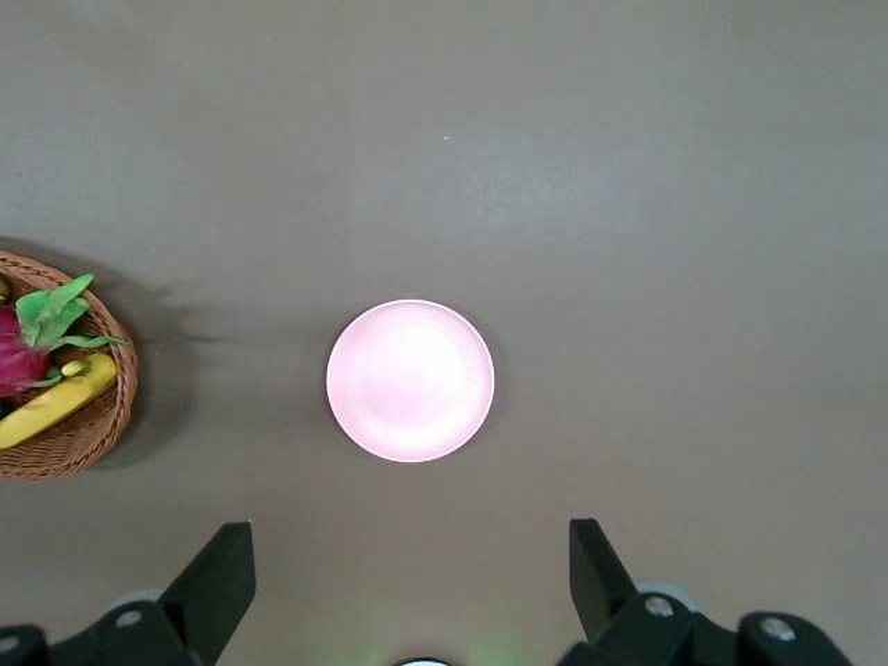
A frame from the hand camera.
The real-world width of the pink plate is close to 0.198 meters.
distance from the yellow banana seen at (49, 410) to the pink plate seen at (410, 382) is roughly 0.394 meters
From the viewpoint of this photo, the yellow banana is 0.577 meters away.
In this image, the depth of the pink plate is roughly 0.646 meters.
